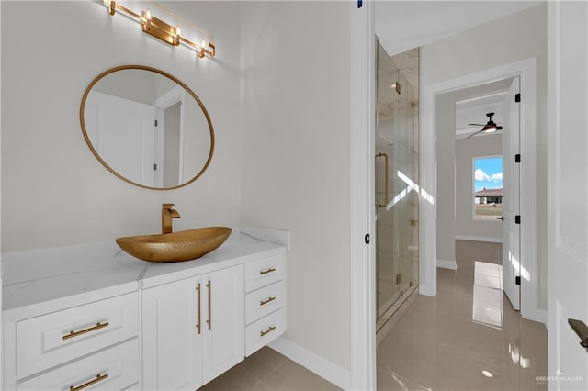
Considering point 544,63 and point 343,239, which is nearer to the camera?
point 343,239

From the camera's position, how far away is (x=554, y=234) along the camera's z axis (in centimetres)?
73

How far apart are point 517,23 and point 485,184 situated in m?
4.99

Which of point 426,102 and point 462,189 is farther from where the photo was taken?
point 462,189

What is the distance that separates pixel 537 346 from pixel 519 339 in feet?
0.39

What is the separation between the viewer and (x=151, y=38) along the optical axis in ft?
5.35

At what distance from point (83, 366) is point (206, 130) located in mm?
1501

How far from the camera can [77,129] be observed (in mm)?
1348

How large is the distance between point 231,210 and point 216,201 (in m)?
0.15

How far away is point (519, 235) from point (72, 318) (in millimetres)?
3460

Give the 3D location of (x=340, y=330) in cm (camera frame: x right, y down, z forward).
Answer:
(28, 82, 153)

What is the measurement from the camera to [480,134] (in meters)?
6.33

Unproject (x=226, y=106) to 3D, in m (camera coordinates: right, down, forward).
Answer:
(-0.55, -0.72, 2.05)

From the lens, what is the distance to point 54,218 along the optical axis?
1.28 m

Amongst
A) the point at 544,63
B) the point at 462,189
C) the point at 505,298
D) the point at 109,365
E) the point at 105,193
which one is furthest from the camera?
the point at 462,189

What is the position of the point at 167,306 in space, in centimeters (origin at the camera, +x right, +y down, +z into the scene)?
(-59, 51, 117)

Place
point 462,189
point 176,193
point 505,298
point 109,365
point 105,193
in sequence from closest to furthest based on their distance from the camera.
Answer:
1. point 109,365
2. point 105,193
3. point 176,193
4. point 505,298
5. point 462,189

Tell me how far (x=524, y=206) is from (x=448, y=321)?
134 centimetres

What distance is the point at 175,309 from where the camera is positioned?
120 cm

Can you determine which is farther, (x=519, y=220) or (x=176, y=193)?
(x=519, y=220)

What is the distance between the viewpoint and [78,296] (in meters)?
0.93

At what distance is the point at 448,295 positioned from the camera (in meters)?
2.98

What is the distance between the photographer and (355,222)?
144 cm
